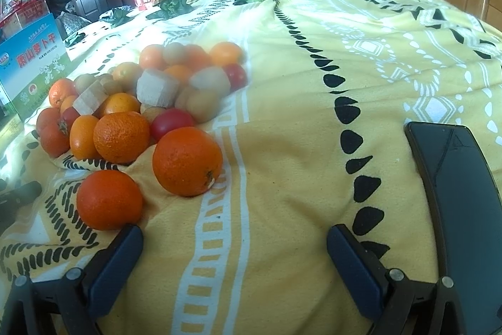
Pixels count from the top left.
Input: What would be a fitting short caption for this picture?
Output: Colorful fruit on a patterned yellow cloth
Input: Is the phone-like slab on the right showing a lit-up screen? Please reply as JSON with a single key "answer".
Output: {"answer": "no"}
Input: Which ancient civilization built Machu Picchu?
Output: The Inca
Input: open gripper how much for the larger orange near x=187, y=161 in meters? Round it. Just the number.
Output: 0.04
Input: Say how far the loose orange near x=110, y=200 is from the larger orange near x=187, y=161. Report lengths in meters. Round it. Just the number.
Output: 0.05
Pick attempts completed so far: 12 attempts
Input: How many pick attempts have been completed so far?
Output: 12 pick attempts have been completed so far.
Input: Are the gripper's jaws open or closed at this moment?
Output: Open
